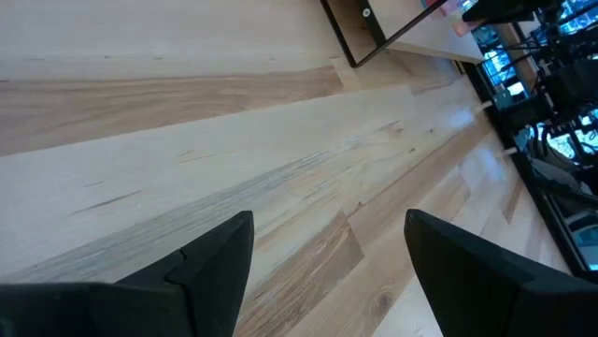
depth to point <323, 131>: 26cm.
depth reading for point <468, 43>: 53cm.
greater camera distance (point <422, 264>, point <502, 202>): Point <502, 202>.
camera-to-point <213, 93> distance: 19cm.
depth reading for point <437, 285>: 8cm.
